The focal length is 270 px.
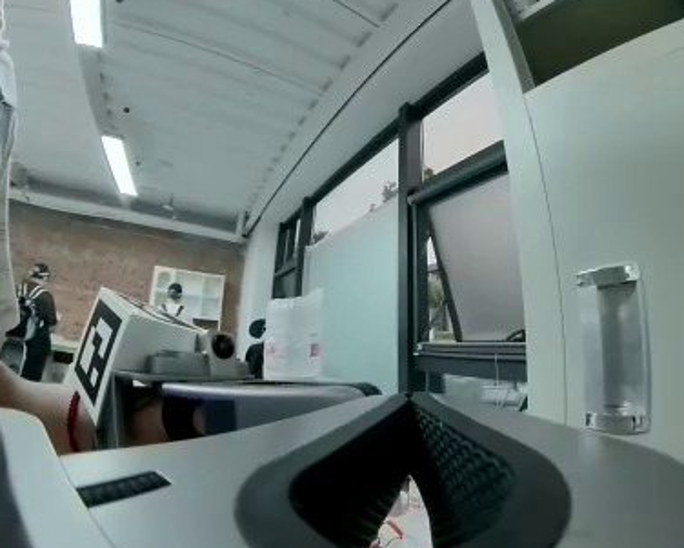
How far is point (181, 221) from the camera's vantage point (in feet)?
12.951

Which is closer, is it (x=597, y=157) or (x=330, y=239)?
(x=597, y=157)

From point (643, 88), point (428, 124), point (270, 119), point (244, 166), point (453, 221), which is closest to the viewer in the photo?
point (643, 88)

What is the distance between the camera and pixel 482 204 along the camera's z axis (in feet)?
3.490

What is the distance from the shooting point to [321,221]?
2895mm

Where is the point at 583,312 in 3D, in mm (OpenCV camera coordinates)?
(152, 27, 134)

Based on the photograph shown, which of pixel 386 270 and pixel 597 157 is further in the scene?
pixel 386 270

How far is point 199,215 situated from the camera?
4146mm

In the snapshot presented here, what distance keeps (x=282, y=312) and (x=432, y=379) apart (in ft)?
2.502

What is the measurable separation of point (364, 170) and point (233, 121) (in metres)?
1.262

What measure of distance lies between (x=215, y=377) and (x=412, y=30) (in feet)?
5.506

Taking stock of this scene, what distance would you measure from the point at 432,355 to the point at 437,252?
502 mm

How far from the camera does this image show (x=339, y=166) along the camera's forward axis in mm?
2451

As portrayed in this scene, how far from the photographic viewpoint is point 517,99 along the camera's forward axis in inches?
7.54

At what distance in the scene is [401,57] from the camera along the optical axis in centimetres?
124.4

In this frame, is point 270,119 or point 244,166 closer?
point 270,119

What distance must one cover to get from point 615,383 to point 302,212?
323.6cm

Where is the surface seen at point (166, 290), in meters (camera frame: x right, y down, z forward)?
(-2.527, 0.246, 3.867)

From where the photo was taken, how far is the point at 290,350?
1284 millimetres

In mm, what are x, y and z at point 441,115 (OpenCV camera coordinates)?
(547, -943, 1408)

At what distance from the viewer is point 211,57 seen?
162.1 cm

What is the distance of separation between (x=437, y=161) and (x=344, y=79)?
3.077 ft

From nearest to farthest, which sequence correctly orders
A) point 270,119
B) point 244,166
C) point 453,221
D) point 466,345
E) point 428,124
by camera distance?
1. point 466,345
2. point 453,221
3. point 428,124
4. point 270,119
5. point 244,166
